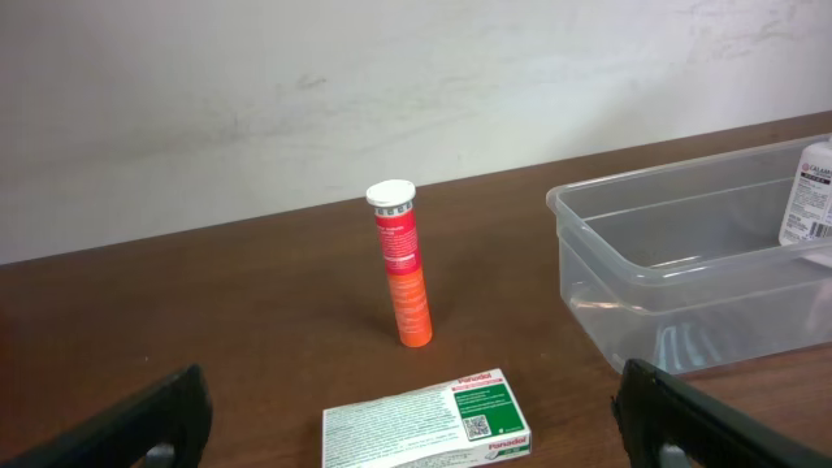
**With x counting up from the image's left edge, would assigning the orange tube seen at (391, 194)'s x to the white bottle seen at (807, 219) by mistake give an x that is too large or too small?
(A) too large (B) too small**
(B)

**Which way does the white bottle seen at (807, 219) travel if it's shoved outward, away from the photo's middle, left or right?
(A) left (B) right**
(B)

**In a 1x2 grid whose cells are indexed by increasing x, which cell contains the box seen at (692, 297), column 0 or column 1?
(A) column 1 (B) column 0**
(A)

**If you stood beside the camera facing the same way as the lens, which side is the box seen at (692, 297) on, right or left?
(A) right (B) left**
(A)

